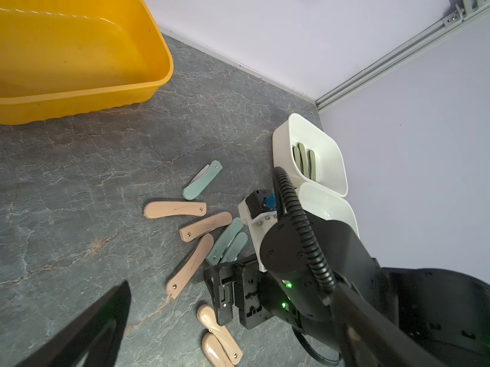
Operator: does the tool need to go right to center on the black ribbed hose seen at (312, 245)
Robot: yes
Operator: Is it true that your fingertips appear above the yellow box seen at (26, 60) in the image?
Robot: No.
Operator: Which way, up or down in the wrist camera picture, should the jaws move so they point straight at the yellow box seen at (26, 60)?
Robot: The answer is up.
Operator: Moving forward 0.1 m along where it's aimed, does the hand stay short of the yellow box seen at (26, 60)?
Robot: yes
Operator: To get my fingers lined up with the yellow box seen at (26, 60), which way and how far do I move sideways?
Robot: Something like 0.245 m left.
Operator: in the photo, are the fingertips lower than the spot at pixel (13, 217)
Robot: Yes.
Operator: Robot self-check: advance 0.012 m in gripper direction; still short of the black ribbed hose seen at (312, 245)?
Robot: yes
